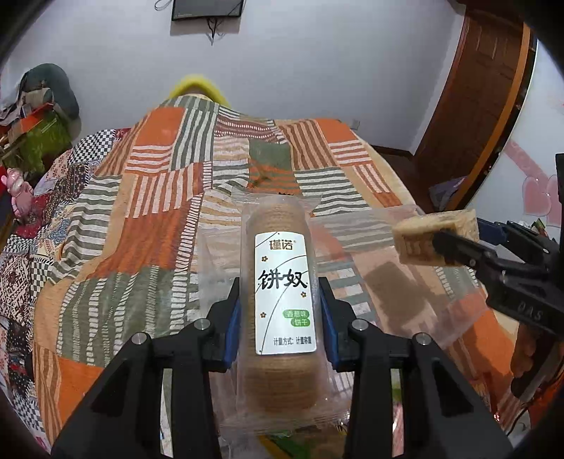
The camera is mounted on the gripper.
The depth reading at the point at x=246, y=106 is 129.2 centimeters.
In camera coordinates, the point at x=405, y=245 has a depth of 16.4 centimeters.
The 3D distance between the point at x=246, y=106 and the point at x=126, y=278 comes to 140.5 centimeters.
